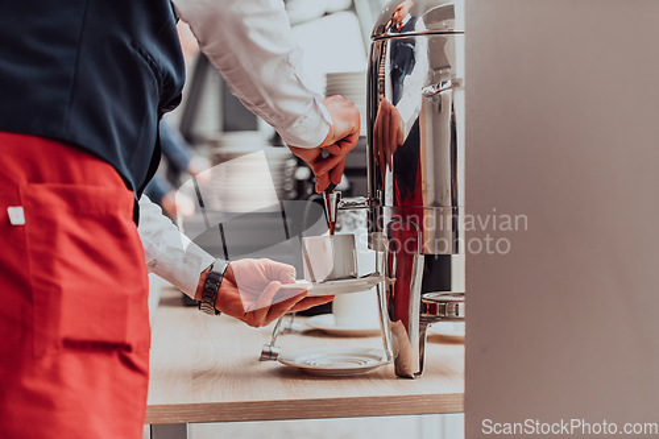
Comparing the wristwatch and the white saucer at (335,360), the one that measures more along its longest axis is the white saucer.
